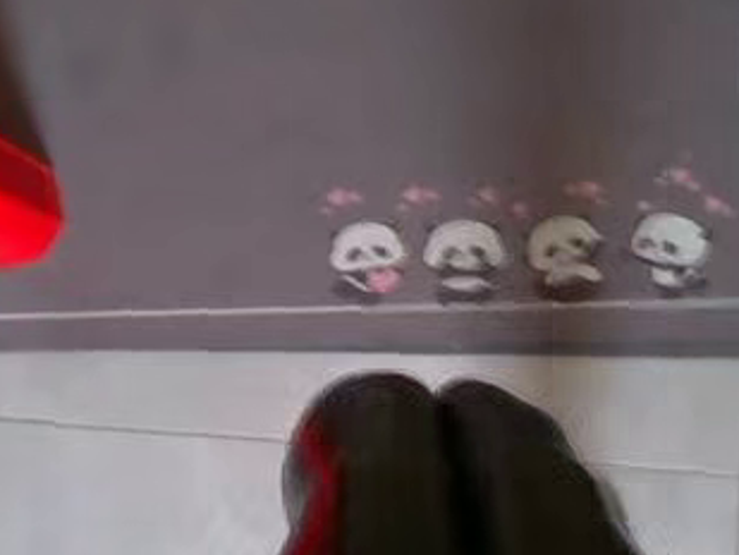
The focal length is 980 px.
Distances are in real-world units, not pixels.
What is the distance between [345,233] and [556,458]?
1.969ft

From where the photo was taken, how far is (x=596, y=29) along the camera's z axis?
0.666m

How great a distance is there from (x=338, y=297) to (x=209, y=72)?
187 millimetres

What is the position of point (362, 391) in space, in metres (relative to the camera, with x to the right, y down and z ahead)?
(-0.001, 0.011, 0.094)

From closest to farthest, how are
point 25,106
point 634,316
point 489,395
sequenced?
point 489,395
point 634,316
point 25,106

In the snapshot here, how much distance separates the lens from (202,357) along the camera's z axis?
26.91 inches

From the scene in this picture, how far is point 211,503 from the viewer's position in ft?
2.205

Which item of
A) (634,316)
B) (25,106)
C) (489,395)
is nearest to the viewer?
(489,395)

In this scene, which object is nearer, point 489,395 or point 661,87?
point 489,395

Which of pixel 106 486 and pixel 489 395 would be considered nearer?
pixel 489 395

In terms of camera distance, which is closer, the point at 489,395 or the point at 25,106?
the point at 489,395

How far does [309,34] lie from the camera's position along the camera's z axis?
0.698 m

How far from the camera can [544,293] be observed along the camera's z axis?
25.47 inches

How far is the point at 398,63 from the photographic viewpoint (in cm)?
68.4

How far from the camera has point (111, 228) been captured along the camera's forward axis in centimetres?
70.4

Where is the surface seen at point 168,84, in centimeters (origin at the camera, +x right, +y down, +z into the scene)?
(-14.4, -13.6, 71.0)

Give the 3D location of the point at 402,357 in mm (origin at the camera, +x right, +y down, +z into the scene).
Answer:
(23, 55, 659)

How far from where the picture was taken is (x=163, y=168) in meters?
0.702

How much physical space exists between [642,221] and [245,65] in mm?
295

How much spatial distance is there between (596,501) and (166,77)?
0.677 meters

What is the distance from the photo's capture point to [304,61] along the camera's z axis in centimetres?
69.6

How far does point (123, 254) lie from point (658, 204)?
371mm

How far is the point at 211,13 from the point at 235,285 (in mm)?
197
